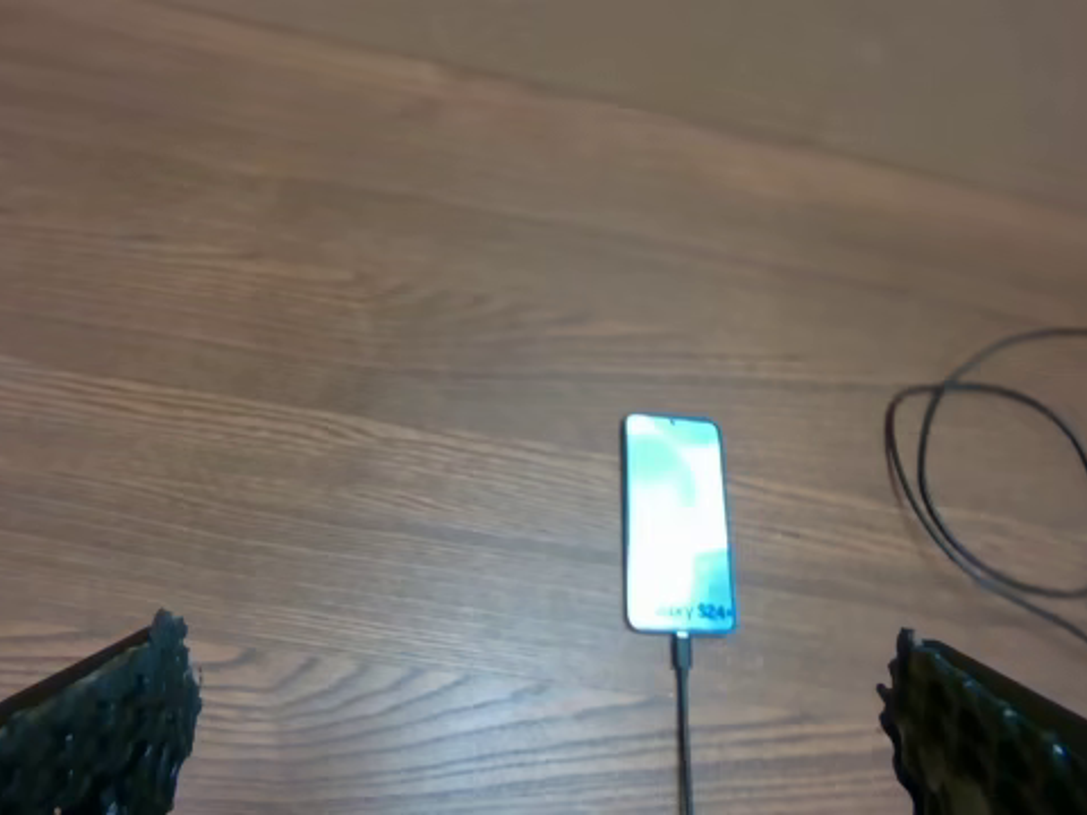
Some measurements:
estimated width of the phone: 77 mm
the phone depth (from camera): 534 mm
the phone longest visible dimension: 157 mm
